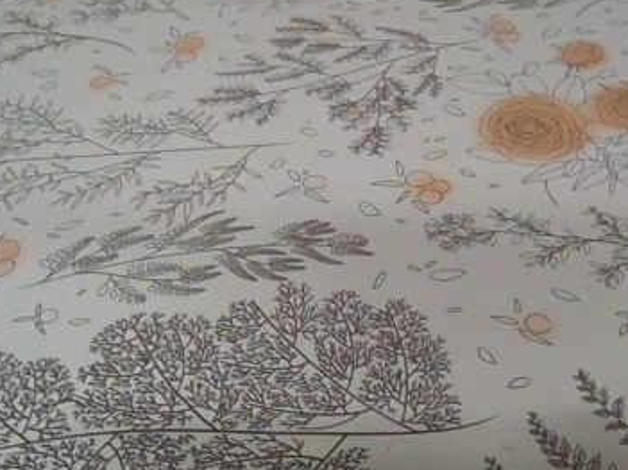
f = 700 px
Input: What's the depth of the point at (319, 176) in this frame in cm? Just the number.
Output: 25.4
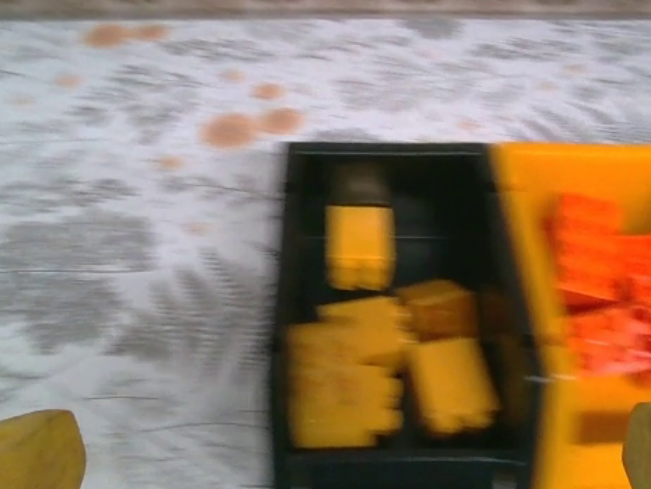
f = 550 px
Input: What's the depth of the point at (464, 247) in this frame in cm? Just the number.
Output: 33.3
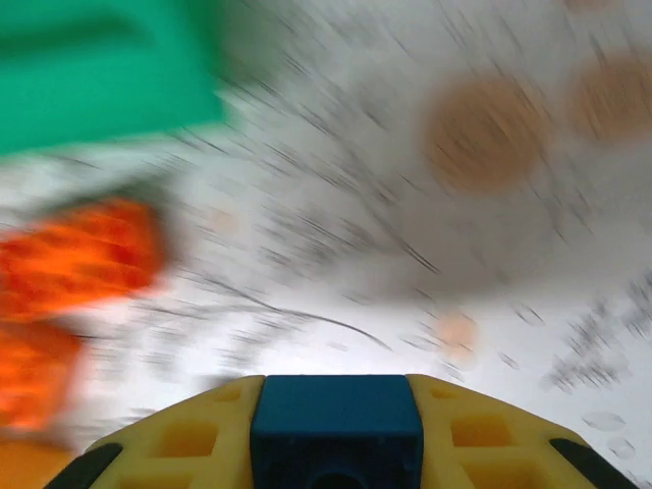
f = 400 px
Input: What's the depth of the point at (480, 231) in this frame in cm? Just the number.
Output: 13.3
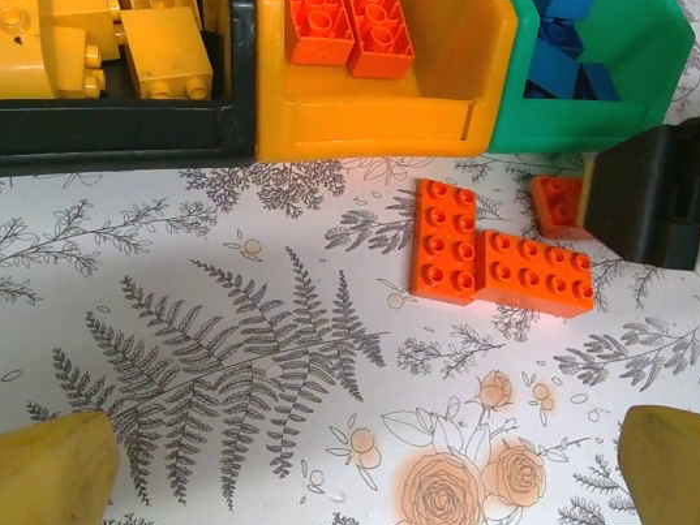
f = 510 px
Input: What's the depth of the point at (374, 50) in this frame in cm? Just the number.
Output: 27.6
